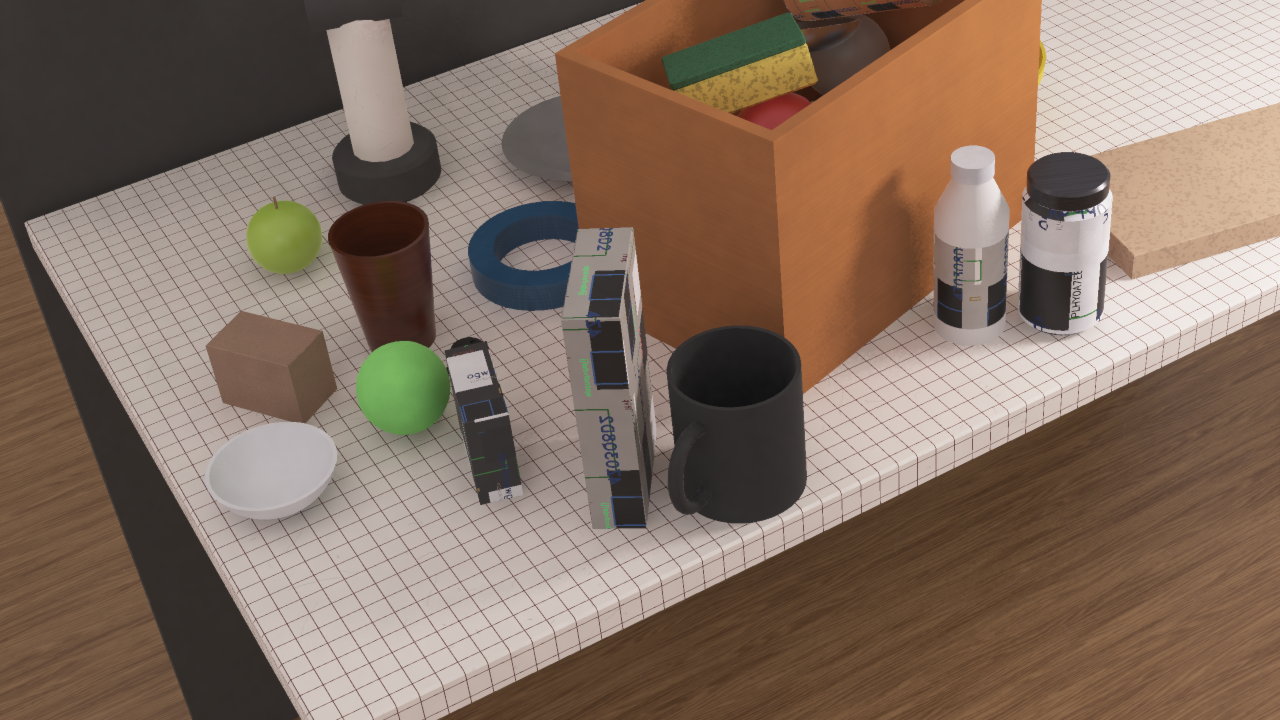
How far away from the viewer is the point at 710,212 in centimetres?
126.1

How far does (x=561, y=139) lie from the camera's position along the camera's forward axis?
1615 millimetres

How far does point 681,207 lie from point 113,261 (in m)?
0.532

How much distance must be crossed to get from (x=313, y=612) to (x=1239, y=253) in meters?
0.737

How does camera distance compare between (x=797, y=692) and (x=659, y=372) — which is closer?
(x=659, y=372)

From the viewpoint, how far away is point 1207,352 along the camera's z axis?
2435 millimetres

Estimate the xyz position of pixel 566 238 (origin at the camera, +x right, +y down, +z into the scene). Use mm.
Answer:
(-59, -98, 1499)

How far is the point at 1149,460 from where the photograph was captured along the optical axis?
228.5 centimetres

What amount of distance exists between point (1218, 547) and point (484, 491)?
120.0 cm

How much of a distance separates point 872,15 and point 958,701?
86.1cm

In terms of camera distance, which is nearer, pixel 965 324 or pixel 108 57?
pixel 965 324

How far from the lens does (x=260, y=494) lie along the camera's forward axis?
128.6 centimetres

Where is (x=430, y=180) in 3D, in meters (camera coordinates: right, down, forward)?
(-0.177, -0.152, 1.571)

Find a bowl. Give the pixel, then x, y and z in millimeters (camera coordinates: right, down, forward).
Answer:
[272,470], at (-259, 78, 1305)

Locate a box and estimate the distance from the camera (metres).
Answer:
(272,367), 1.321 metres

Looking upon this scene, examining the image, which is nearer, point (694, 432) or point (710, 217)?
point (694, 432)

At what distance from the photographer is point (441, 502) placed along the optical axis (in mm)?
1268

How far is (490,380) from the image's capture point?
1248 mm

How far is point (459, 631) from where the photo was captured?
1.172 meters
